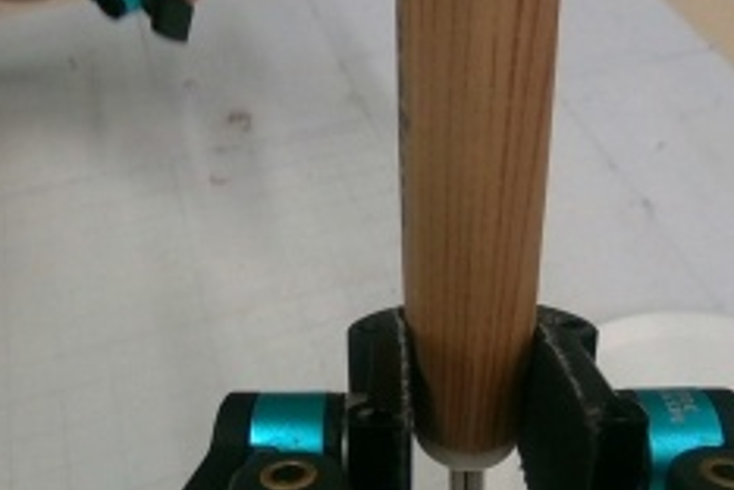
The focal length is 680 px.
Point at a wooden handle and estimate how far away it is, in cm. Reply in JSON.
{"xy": [484, 303], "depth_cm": 7.8}
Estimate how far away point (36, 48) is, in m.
0.468
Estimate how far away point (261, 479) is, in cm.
6.3
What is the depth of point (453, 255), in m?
0.078
